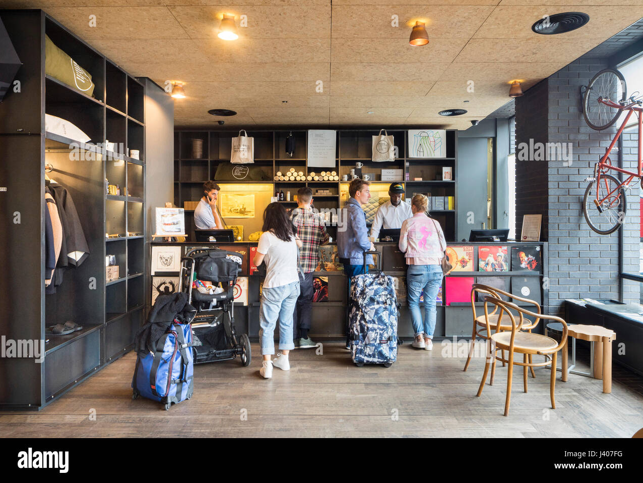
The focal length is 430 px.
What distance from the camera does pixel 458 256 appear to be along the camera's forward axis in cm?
496

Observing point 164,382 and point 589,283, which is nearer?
point 164,382

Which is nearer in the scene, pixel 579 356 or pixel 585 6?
pixel 585 6

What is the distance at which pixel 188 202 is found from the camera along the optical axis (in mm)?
7823

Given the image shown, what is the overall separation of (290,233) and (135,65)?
2.58m

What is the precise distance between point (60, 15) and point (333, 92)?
3135 mm

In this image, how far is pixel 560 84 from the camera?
503 cm

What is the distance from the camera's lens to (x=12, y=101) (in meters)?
3.16

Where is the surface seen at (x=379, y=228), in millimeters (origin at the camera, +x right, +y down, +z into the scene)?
(748, -169, 5565)

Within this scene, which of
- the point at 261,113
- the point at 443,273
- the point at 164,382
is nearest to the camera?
the point at 164,382

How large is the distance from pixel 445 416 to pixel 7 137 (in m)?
3.74

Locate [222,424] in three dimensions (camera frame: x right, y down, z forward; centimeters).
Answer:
(-66, 123, 290)

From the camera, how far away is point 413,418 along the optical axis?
3.00 meters

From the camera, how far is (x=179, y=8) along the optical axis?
3.36m

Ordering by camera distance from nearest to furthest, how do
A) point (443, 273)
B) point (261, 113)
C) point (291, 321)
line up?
point (291, 321)
point (443, 273)
point (261, 113)

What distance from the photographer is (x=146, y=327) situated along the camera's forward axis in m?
3.15

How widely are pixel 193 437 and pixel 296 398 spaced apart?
2.86 ft

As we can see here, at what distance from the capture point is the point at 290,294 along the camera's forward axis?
3.89 meters

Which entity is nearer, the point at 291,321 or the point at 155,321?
the point at 155,321

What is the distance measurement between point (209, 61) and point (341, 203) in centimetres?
376

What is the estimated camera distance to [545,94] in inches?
201

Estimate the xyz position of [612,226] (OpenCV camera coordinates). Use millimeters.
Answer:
(3249, -163, 4840)

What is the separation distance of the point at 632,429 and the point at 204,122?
268 inches
